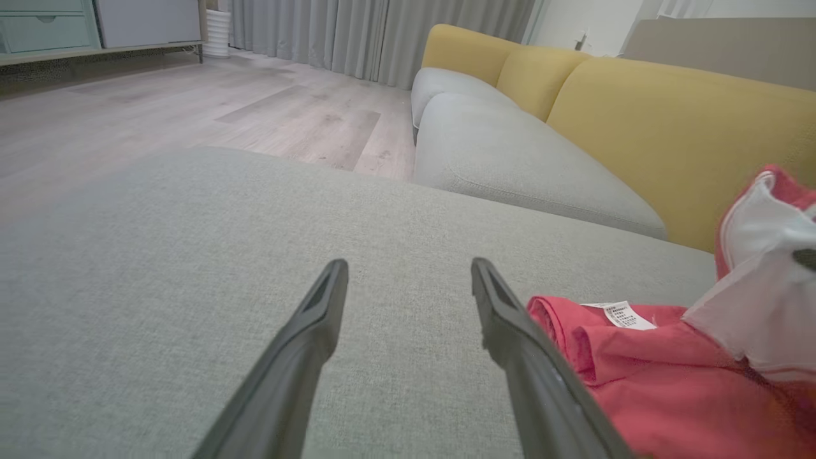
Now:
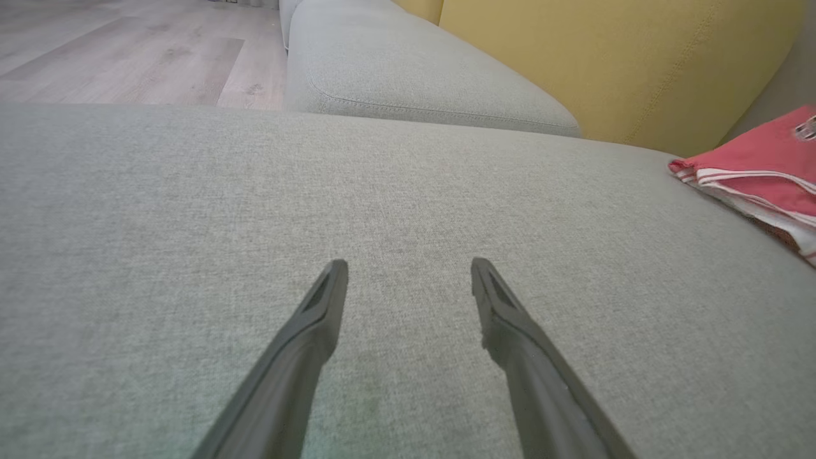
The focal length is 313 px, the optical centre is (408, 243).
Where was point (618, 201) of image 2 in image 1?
[667, 287]
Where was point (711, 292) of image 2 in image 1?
hidden
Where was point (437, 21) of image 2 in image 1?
[545, 119]
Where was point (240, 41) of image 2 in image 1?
[377, 114]
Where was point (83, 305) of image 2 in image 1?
[390, 269]
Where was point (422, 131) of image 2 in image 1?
[530, 216]
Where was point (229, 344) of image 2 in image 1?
[447, 297]
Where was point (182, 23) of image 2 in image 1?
[337, 95]
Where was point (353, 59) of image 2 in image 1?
[480, 153]
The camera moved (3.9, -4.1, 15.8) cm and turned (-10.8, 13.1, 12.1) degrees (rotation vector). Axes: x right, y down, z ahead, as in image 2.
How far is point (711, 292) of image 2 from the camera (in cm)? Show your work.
Match in image 1: hidden, so can't triangulate
Estimated depth ≈ 18.6 cm
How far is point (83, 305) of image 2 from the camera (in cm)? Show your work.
Match in image 1: (390, 269)
Lens distortion: too large to triangulate
Estimated depth ≈ 10.6 cm
